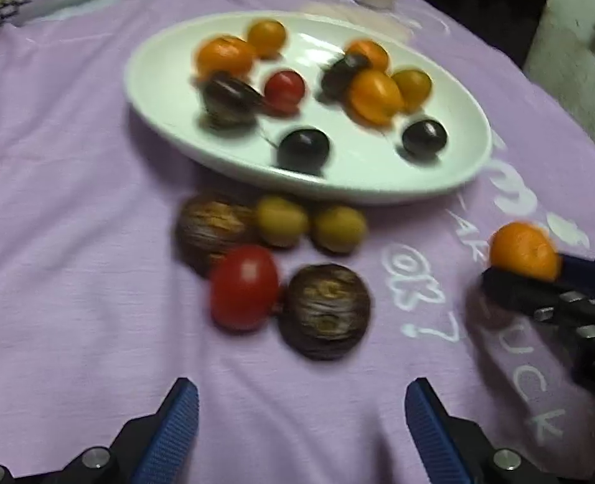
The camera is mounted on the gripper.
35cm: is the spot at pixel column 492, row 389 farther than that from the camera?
No
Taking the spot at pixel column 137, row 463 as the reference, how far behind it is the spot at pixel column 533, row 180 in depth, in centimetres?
It's 20.3cm farther away.
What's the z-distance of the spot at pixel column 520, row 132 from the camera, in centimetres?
It's roughly 32.4cm from the lens.
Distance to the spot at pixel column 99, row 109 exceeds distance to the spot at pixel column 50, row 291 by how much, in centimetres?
Just about 9.2cm.
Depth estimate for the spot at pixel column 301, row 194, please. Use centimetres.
18.0cm from the camera.
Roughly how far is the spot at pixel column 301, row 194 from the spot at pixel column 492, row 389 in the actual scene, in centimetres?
Roughly 13.1cm.
